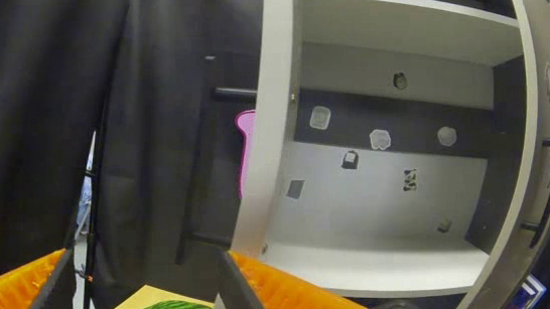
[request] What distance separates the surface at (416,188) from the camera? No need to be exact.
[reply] 640mm.
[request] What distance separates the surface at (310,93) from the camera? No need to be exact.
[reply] 644mm.
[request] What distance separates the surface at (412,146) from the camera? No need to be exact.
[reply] 639mm.
